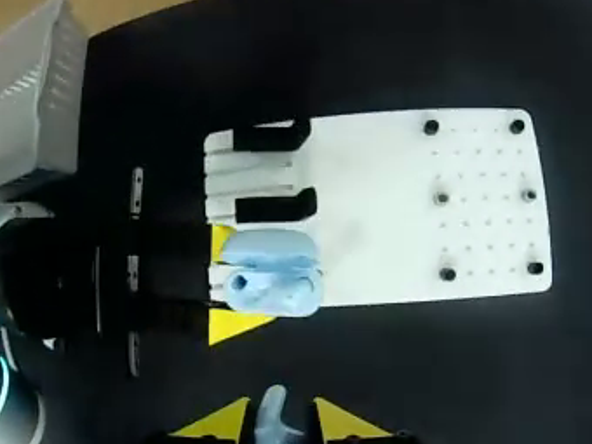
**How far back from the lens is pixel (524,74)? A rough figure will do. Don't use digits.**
Two hundred eighty-two millimetres

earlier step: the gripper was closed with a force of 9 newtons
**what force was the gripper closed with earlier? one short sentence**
it was closed with a force of 9 newtons.

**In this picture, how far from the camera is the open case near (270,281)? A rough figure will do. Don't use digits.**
One hundred seventy-eight millimetres

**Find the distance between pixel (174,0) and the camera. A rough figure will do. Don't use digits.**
One thousand two hundred thirty-nine millimetres

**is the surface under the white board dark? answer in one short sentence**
yes, the surface under the board is dark.

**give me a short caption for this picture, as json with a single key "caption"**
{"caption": "a pale blue open case on a white board with black pegs, seen from above on a dark surface"}

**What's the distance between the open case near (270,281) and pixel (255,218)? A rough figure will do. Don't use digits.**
One hundred sixteen millimetres

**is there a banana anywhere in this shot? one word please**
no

